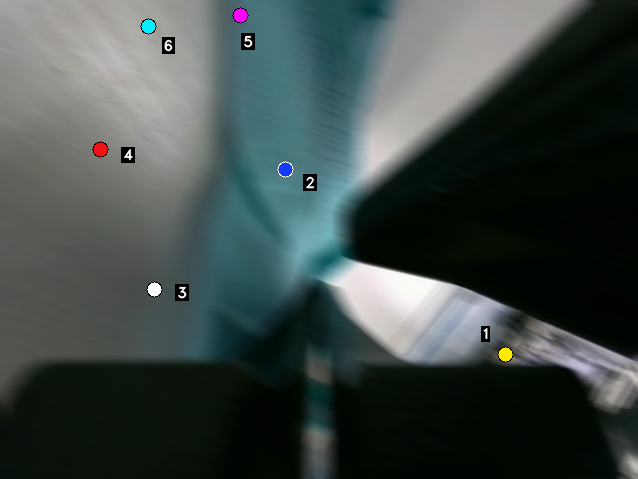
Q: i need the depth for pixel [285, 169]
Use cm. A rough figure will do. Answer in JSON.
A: {"value_cm": 10}
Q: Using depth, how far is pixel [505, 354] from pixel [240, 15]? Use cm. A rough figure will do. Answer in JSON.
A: {"value_cm": 103}
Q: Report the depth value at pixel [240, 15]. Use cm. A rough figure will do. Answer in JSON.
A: {"value_cm": 8}
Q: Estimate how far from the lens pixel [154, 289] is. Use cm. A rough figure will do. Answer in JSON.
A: {"value_cm": 10}
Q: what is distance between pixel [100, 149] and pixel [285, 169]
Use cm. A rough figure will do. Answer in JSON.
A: {"value_cm": 4}
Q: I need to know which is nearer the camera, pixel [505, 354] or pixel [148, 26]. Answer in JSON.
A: {"value": "pixel [148, 26]"}
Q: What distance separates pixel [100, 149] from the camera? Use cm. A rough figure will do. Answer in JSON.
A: {"value_cm": 7}
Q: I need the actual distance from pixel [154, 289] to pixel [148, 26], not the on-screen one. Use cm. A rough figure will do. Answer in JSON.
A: {"value_cm": 6}
